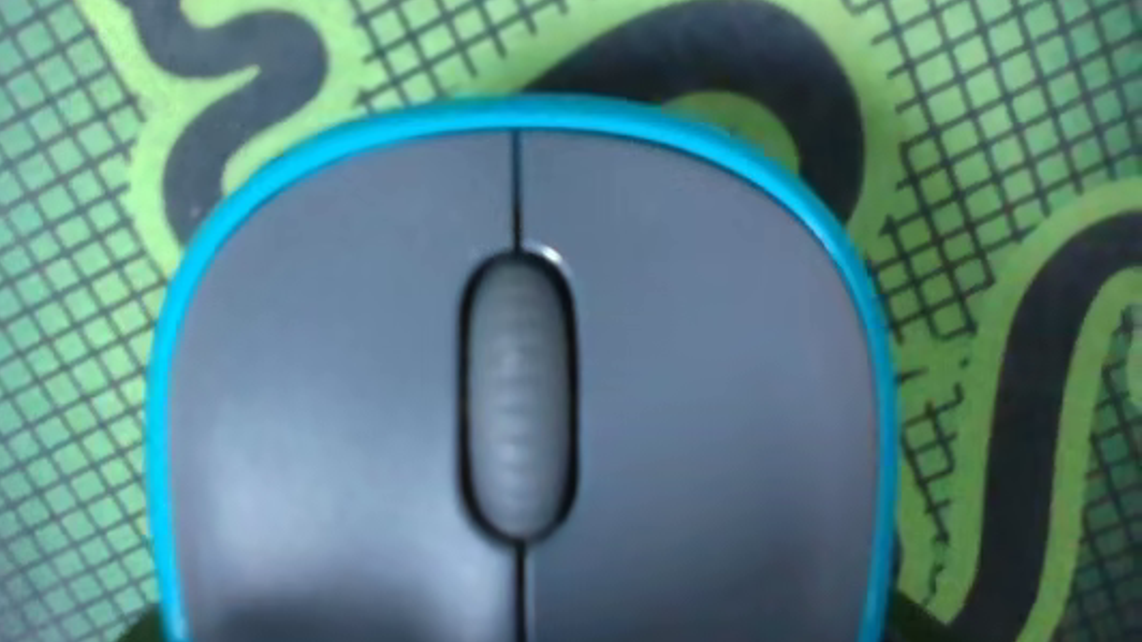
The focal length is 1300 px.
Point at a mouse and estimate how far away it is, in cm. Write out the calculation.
Pixel: (520, 494)
Opposite edges: (149, 486), (894, 486)
Apparent size = 894 − 149 = 745 px
Actual size ≈ 5.5 cm
Depth = focal length × actual size ÷ apparent size = 1300 × 5.5 ÷ 745 = 9.6 cm
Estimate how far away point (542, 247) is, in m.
0.09
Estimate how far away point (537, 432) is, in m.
0.09
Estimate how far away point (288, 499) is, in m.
0.09
